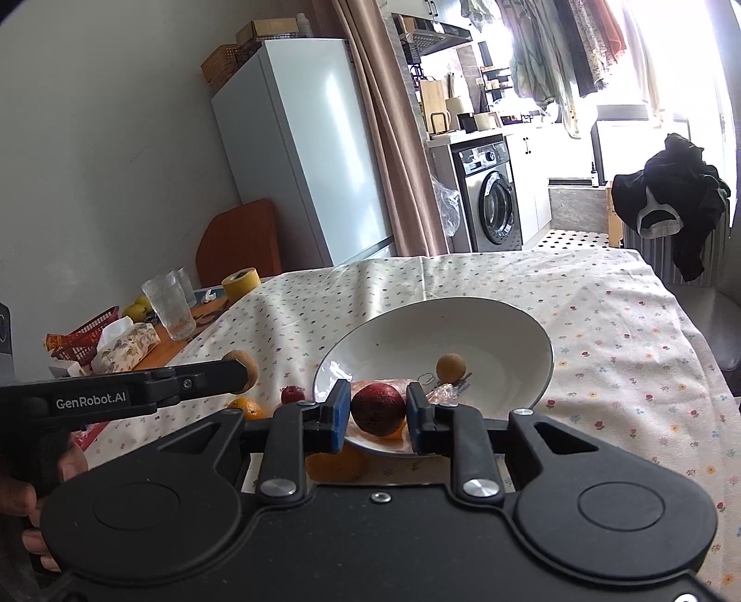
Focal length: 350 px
If the arm must stay on the far side of the dark red fruit at <379, 408> from the yellow tape roll, which side of the dark red fruit at <379, 408> should it be on, left or right?
right
As a diptych made by cutting this image in two, which panel omits the yellow tape roll, right or left?
right
If the photo were a map with north at the top, would the dark red fruit at <379, 408> be south of the yellow tape roll?
yes
With focus locked on the dark red fruit at <379, 408>, does the small brown fruit at <451, 366> sit behind the focus or in front of the focus?
behind the focus
Is the white bowl at <505, 350> closest to the left or right edge of the photo?
right
Cropping away the lower part of the picture bit by bit, which of the dark red fruit at <379, 408> or the yellow tape roll is the last to remain?
the yellow tape roll
